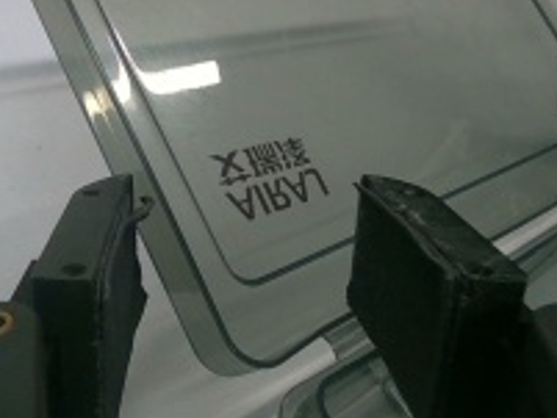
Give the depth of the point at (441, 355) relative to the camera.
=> Looks like 7 centimetres.
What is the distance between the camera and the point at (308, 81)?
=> Roughly 17 centimetres from the viewpoint.
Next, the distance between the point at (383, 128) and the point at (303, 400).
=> Best guess: 11 centimetres.
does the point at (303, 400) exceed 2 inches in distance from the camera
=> Yes
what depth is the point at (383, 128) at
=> It's roughly 18 centimetres from the lens.
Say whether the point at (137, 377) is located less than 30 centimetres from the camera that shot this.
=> Yes
